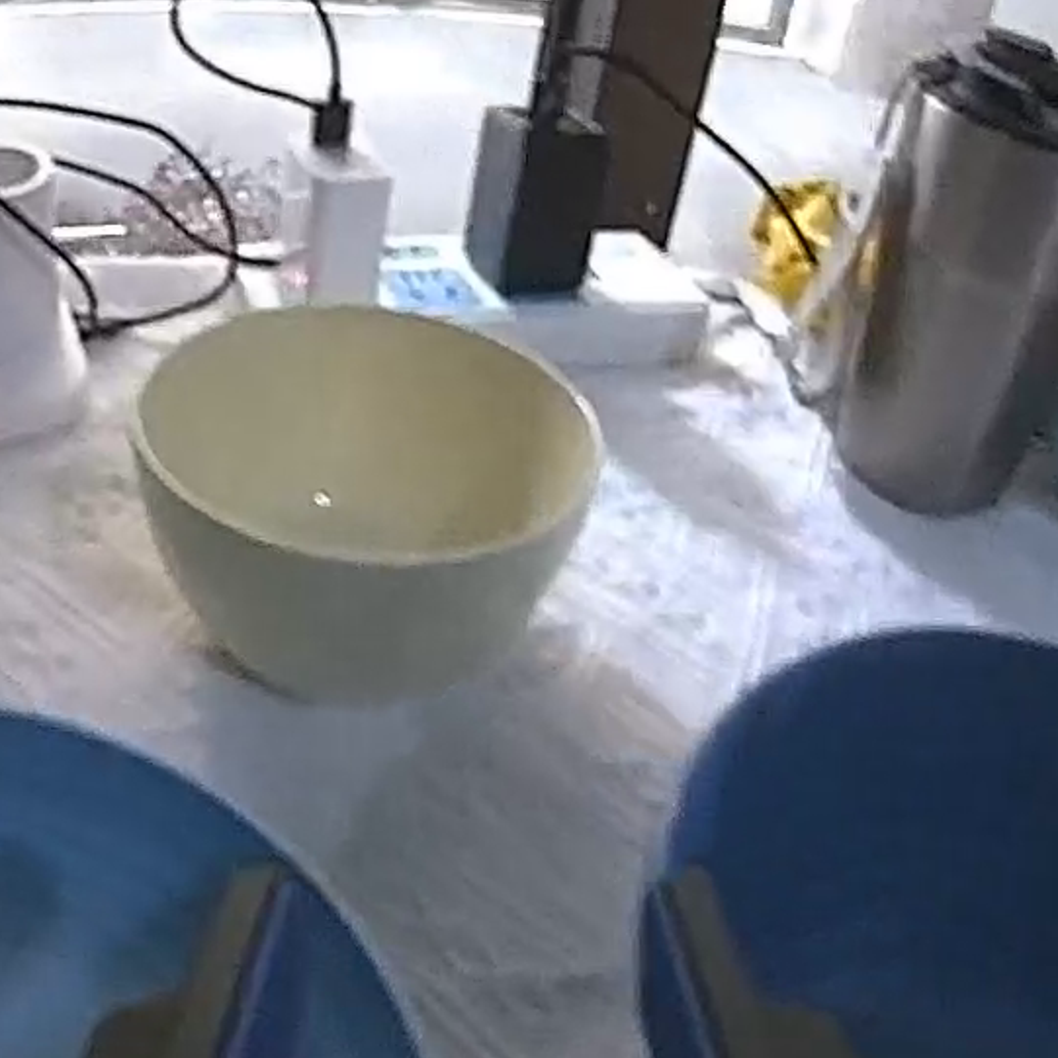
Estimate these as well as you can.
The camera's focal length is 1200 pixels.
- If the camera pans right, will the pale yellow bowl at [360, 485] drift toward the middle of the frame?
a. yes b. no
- b. no
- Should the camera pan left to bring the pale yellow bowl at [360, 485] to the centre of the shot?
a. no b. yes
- b. yes
